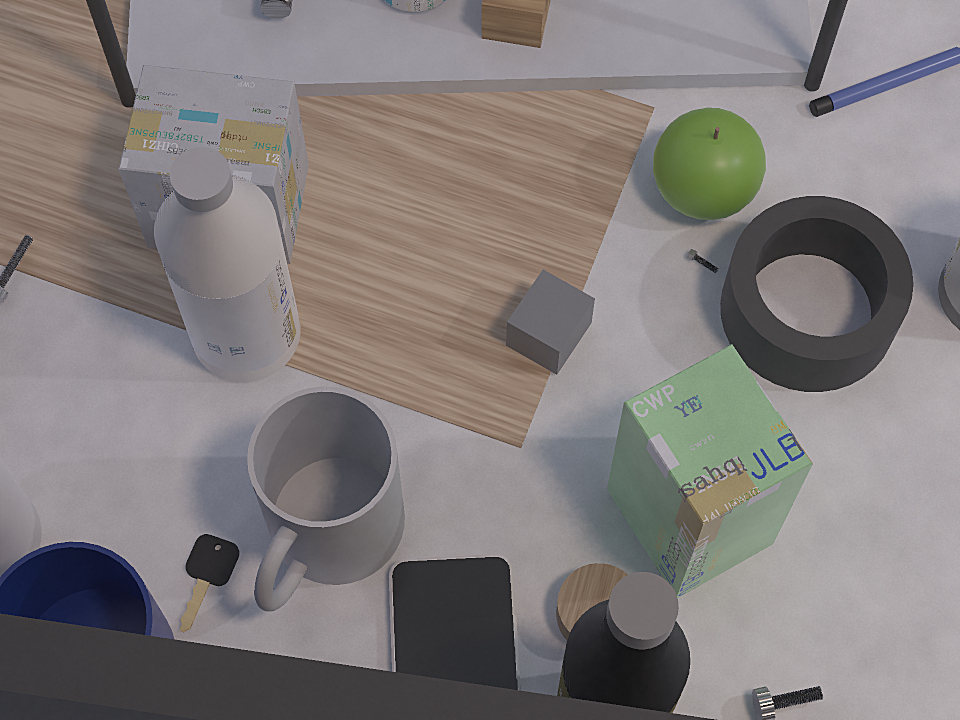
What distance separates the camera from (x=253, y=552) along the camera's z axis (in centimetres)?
102.8

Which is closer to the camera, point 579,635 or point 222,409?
point 579,635

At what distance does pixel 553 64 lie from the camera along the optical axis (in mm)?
1136

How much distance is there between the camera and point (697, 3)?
1.154 meters

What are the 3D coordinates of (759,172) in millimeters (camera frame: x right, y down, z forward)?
(166, -111, 1073)

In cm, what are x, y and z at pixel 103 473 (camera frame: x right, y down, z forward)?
(-21.8, 6.6, 104.7)

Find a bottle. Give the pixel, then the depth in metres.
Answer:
(227, 268), 0.939 metres

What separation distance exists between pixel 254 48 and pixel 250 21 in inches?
0.80

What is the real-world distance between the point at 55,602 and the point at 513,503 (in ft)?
0.864

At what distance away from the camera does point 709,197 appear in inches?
41.99

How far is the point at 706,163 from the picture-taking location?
1060mm

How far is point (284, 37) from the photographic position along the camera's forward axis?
1.144 m

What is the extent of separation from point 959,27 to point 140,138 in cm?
52.9

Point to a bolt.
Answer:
(702, 261)

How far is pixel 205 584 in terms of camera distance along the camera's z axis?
1.018 m

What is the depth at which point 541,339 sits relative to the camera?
1040 millimetres

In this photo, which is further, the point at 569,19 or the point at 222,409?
the point at 569,19

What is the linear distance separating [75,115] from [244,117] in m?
0.167

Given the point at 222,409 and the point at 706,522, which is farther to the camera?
the point at 222,409
